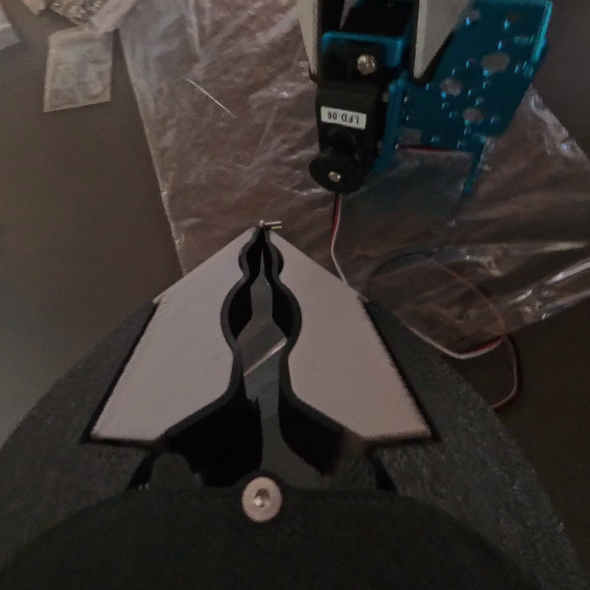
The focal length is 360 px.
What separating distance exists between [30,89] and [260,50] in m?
0.137

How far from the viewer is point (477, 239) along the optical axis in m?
0.154

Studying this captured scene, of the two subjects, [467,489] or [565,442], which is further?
[565,442]

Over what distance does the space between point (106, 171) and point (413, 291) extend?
161 mm

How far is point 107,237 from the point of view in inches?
6.63

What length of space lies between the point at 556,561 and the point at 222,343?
0.064 m

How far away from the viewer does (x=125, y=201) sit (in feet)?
0.561

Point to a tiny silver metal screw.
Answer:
[270, 221]

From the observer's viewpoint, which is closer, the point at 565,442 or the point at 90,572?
the point at 90,572

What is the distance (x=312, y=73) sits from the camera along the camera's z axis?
0.119 meters

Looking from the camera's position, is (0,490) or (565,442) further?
(565,442)

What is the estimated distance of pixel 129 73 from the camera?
18.4cm

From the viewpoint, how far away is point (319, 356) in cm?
8.2

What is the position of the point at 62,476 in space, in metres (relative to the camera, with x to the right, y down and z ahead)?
(-0.038, 0.029, 0.058)

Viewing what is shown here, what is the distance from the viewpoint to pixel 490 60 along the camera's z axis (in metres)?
0.120

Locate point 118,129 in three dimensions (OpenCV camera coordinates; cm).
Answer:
(-9.5, -9.0, 17.9)

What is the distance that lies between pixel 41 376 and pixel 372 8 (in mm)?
198

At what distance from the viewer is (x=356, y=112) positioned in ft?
0.365
